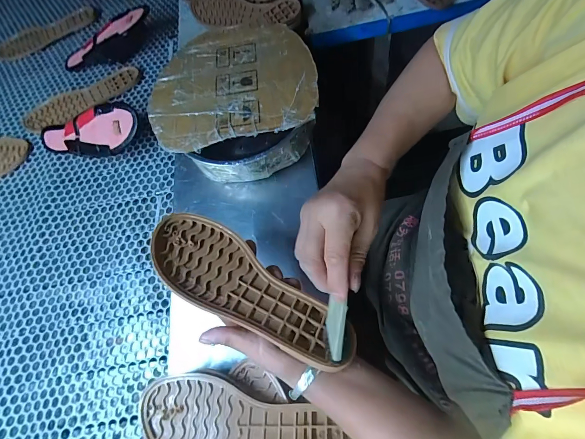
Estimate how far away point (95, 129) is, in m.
0.539
